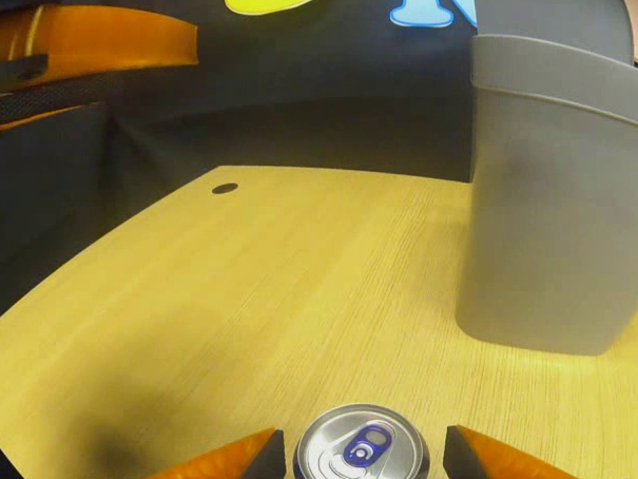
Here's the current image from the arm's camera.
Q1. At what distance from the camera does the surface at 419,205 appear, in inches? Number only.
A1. 20.1

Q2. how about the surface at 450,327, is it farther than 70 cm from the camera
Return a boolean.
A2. False

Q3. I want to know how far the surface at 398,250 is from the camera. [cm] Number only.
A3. 40.6

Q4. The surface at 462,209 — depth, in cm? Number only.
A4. 49.2

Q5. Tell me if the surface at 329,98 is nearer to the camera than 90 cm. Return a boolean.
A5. True

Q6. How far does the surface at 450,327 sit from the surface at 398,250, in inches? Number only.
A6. 5.6

